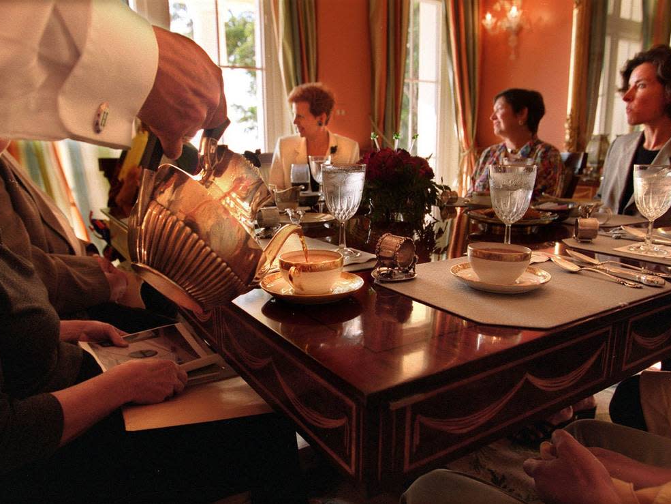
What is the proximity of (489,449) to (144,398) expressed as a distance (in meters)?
1.29

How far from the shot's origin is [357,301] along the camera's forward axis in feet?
2.73

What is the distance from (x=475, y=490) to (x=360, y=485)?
0.60ft

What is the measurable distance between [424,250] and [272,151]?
3.48m

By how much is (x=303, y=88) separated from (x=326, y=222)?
6.40 feet

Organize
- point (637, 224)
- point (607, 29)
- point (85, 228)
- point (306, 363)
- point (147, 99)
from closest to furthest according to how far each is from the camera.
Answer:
point (147, 99), point (306, 363), point (637, 224), point (85, 228), point (607, 29)

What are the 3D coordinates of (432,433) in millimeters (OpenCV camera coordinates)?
(119, 223, 591)

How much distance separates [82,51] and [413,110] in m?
5.84

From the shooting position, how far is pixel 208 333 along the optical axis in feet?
3.35

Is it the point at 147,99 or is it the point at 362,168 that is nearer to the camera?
the point at 147,99

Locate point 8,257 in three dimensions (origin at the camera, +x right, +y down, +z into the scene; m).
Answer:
(-0.54, 0.01, 0.79)

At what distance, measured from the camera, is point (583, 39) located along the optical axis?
4.66 metres

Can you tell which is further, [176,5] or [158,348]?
[176,5]

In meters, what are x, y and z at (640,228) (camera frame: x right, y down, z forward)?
(0.99, -0.08, 1.57)

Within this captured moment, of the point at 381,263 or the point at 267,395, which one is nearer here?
the point at 267,395

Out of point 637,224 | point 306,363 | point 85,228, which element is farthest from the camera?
point 85,228

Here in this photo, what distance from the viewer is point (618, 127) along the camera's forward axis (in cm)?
471

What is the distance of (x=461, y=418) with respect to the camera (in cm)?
62

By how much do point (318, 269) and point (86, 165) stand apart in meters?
3.12

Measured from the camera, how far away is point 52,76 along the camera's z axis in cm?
24

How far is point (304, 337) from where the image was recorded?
679 millimetres

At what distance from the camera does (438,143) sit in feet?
19.8

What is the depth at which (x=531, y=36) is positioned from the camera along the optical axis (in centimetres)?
519
